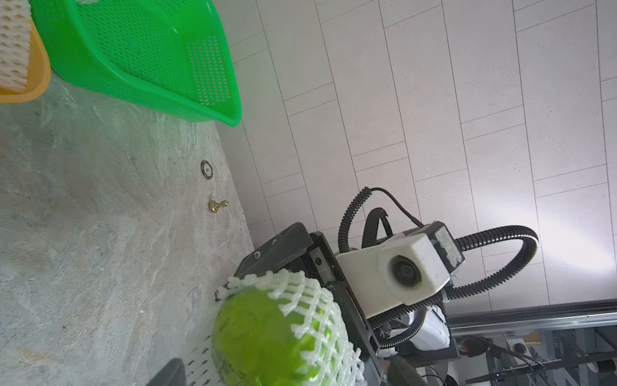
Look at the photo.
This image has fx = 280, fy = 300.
the spot at pixel (387,131) depth estimate - 27 in.
the spot at pixel (450,116) depth estimate - 26 in.
the spot at pixel (24,234) depth estimate - 10 in.
